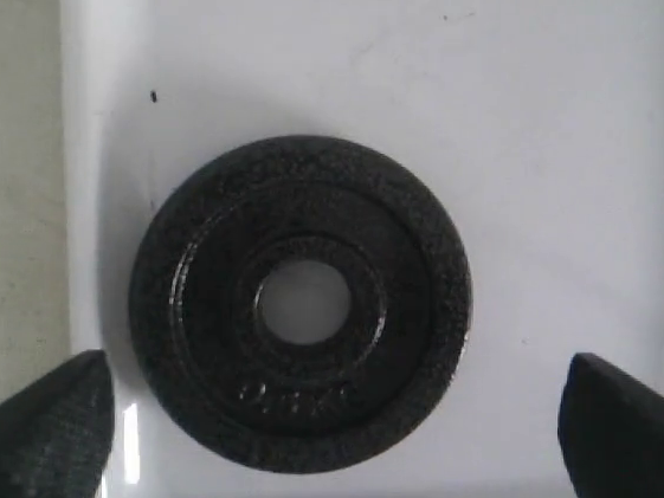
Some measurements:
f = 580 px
please estimate depth for the black plate at column 301, row 304
Give it in inches. Just the number.

6.5

Which is the closer of the two, point column 372, row 112 or point column 618, row 399?

point column 618, row 399

Point column 17, row 82 is how far from the camera (inches)? Just the number.

6.1

